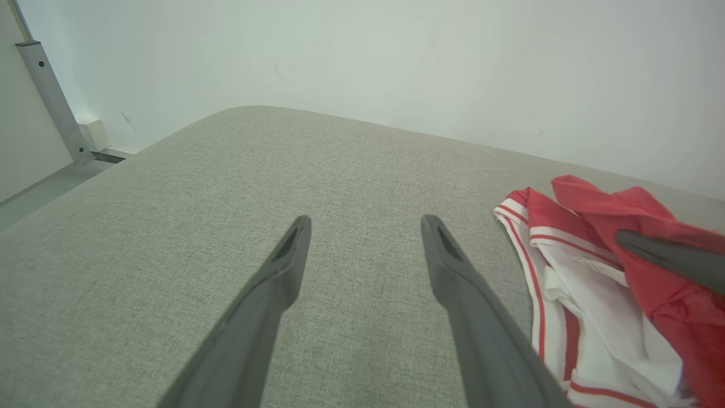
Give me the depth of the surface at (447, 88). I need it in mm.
562 mm
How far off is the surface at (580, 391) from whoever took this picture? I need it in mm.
143 mm
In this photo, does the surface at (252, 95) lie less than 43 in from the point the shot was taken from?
yes
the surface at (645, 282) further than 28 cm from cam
no
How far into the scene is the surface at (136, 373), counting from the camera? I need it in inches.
5.7 in
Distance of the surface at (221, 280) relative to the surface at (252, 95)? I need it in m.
0.580 m
